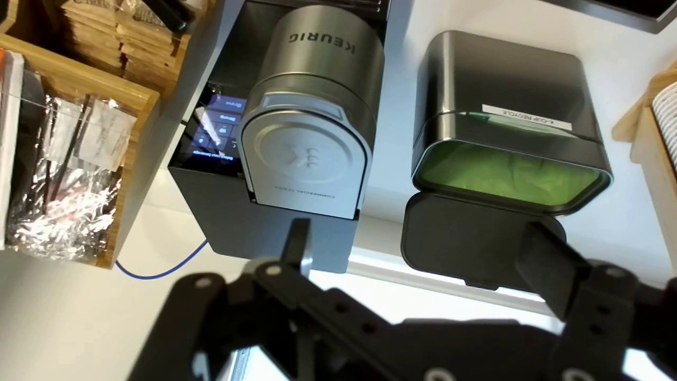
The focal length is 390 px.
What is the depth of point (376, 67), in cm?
35.9
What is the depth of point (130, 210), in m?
0.438
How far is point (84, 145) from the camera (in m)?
0.396
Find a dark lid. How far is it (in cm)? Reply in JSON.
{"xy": [461, 234], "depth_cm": 53.6}
